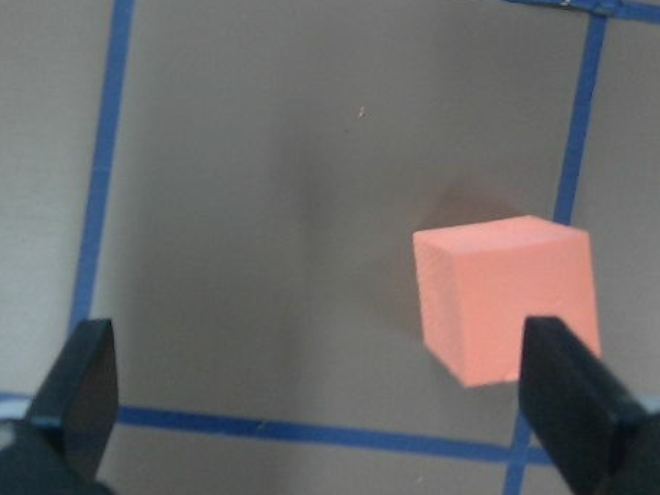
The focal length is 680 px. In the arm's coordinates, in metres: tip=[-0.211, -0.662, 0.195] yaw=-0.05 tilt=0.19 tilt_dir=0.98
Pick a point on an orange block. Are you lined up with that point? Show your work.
Orange block: at (488, 276)
Going straight down, the gripper lands at: (261, 234)
Offset right in the image ≈ 0.096 m
Offset up in the image ≈ -0.012 m
Image right, in the arm's axes = (cos(yaw), sin(yaw)) = (cos(-0.05), sin(-0.05)) = (0.999, -0.050)
Image up, in the arm's axes = (-sin(yaw), cos(yaw)) = (0.050, 0.999)
Move = offset right × image right + offset up × image up = 0.096 × (0.999, -0.050) + (-0.012) × (0.050, 0.999) = (0.095, -0.017) m
Target = tip + move = (-0.211, -0.662) + (0.095, -0.017) = (-0.116, -0.679) m
Length of the move = √(0.095² + (-0.017)²) = 0.097 m
Lined up (within 0.02 m)? 0.097 ≥ 0.02, so no
